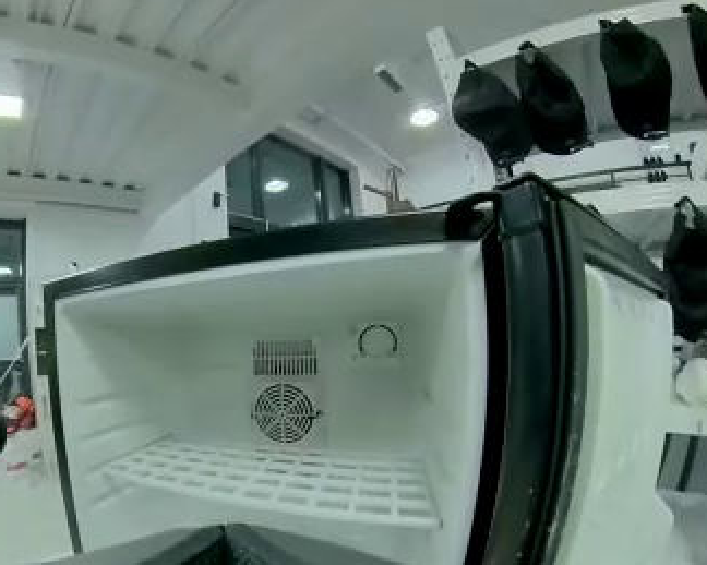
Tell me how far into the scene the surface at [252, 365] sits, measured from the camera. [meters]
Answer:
0.45
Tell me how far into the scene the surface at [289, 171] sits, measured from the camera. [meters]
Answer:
5.77
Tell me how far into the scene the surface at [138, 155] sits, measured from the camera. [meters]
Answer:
2.71
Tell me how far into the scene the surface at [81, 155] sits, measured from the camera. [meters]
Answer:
2.43
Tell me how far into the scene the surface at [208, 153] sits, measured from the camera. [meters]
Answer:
2.73
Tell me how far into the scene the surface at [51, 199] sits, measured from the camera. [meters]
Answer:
2.54
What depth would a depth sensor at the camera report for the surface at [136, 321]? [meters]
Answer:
0.35
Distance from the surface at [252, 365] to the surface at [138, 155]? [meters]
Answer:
3.21
